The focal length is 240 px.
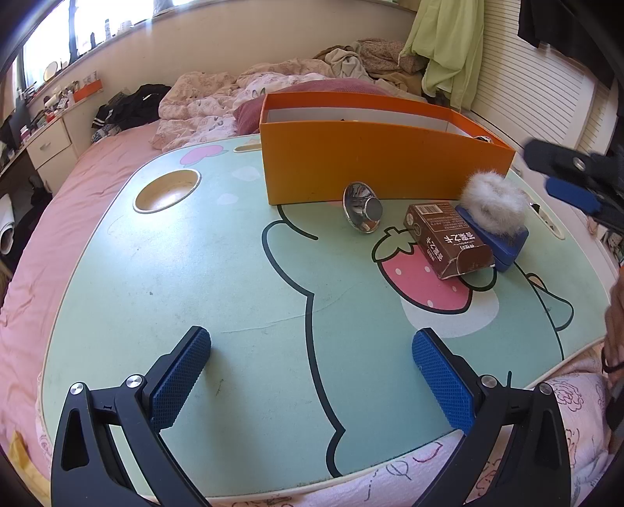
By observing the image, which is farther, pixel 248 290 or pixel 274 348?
pixel 248 290

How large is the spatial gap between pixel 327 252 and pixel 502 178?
6.11 inches

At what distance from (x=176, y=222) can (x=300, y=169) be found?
0.11 meters

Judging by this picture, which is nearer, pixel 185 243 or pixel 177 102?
pixel 185 243

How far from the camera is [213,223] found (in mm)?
171

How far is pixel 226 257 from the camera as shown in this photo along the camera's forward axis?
149 millimetres

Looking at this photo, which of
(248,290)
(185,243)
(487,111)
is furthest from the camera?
(487,111)

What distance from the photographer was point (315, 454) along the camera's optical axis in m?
0.08

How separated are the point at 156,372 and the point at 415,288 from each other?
5.49 inches

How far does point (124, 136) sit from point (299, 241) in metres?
1.15

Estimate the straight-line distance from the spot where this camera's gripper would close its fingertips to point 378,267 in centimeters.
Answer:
5.4

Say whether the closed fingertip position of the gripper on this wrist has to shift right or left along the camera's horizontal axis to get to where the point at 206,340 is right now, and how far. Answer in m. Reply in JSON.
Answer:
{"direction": "left", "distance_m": 0.050}

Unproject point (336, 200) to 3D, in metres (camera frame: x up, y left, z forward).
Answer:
(0.049, -0.021, 0.187)

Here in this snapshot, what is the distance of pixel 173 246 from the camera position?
15.6cm

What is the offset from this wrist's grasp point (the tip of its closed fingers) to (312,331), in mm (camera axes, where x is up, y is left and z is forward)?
(-1, -1, -12)

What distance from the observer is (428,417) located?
86mm

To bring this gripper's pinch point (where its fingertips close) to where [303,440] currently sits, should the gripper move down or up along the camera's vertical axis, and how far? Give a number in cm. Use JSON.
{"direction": "down", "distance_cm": 4.3}

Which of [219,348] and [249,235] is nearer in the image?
[219,348]

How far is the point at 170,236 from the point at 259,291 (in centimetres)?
9.3

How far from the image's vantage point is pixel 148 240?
0.16m

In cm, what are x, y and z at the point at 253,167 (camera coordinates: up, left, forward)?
(9.6, 5.8, 22.7)

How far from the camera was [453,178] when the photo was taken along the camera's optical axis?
176mm

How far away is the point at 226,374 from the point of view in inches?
4.00

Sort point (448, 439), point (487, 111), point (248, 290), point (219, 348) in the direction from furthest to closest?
point (487, 111)
point (248, 290)
point (219, 348)
point (448, 439)

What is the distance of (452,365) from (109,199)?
75.4 centimetres

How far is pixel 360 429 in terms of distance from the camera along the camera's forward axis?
0.09 metres

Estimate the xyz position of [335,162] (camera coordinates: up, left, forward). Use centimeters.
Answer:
(7.0, -1.8, 15.9)
